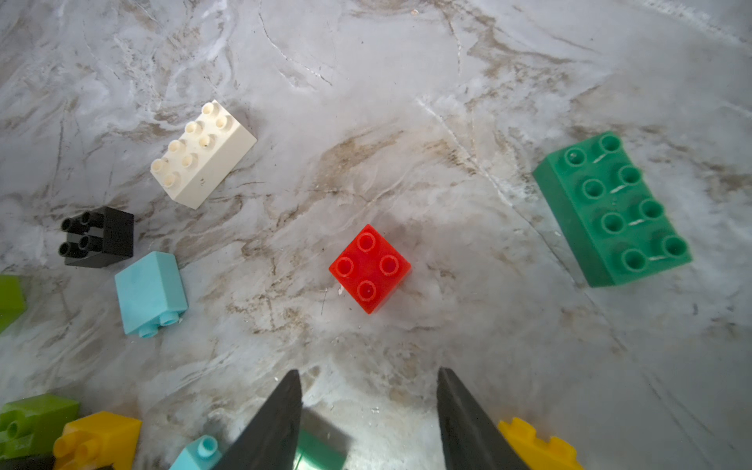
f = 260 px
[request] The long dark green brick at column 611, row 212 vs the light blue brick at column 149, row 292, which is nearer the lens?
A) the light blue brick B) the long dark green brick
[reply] B) the long dark green brick
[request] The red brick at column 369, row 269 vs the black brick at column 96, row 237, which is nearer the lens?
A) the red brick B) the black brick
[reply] A) the red brick
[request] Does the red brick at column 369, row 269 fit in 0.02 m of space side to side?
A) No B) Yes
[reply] A) No
